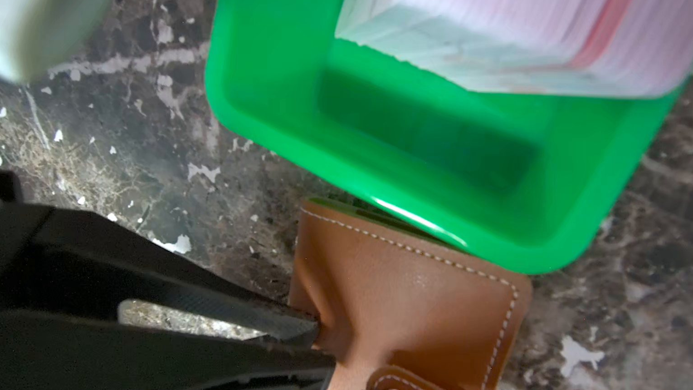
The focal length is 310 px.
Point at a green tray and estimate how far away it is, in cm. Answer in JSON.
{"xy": [506, 173], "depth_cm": 9.4}
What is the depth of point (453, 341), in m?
0.091
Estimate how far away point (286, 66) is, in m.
0.094
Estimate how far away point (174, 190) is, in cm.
14.6
